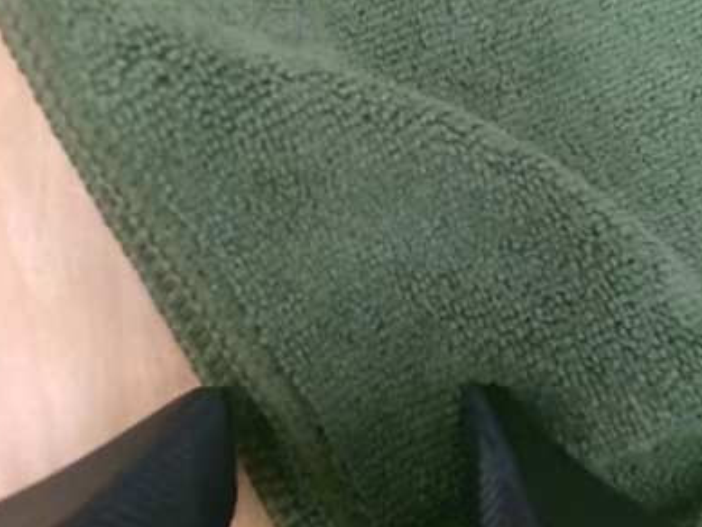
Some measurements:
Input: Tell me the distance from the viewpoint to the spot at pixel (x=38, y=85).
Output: About 12.6 centimetres.
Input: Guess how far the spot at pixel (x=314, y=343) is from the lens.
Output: About 12.2 centimetres.
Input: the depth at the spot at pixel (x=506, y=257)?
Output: About 12.6 centimetres.
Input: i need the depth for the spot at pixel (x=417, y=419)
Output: About 12.4 centimetres.
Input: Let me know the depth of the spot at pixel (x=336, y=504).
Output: About 12.1 centimetres.
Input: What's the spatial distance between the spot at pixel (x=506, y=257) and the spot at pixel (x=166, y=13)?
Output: About 7.2 centimetres.
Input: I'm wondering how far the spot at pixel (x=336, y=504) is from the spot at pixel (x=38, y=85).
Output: About 8.9 centimetres.
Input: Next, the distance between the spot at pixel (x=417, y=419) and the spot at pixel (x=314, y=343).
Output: About 2.3 centimetres.
